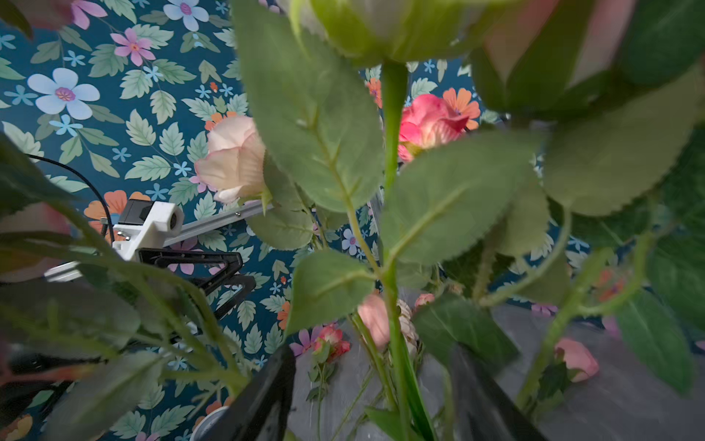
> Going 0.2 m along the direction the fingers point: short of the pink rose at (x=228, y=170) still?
no
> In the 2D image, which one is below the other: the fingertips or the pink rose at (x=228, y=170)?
the fingertips
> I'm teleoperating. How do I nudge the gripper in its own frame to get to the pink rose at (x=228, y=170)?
10.8 cm left, 3.0 cm up, 12.5 cm forward
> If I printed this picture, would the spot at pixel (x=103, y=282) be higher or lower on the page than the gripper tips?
higher
